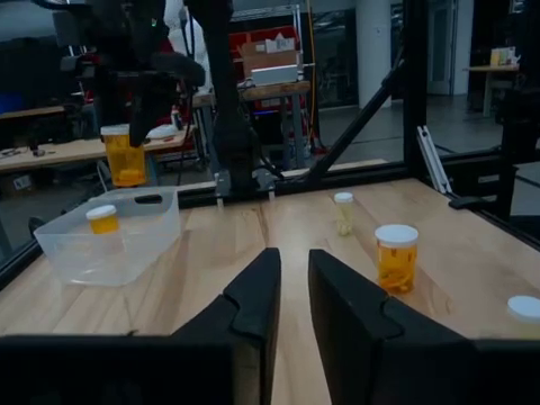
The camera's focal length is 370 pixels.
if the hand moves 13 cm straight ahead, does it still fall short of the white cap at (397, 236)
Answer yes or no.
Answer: Yes
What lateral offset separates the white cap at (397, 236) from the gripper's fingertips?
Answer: 13 cm right
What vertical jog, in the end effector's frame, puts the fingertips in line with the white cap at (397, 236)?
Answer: 11 cm down
